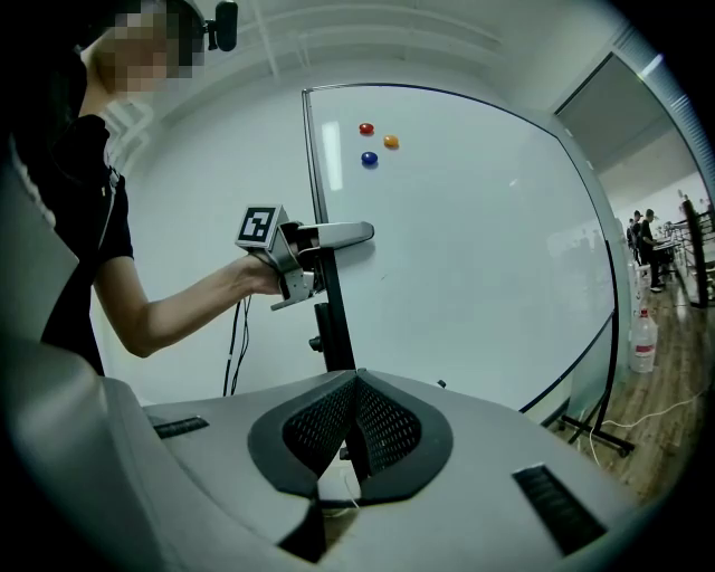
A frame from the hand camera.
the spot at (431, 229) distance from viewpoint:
9.8 in
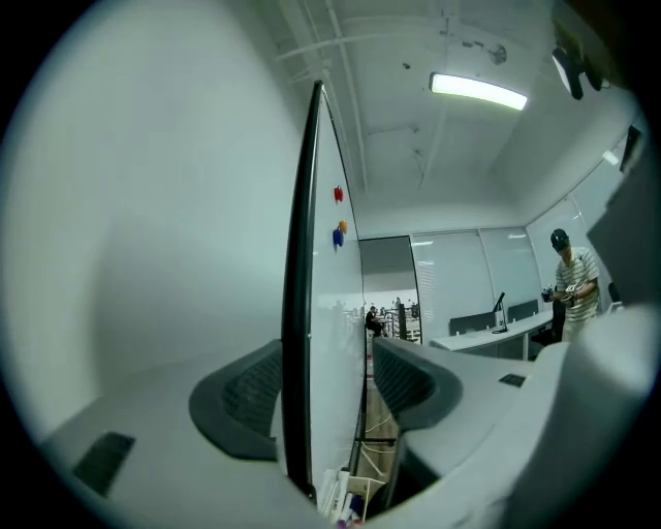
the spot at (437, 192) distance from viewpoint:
88.3 in
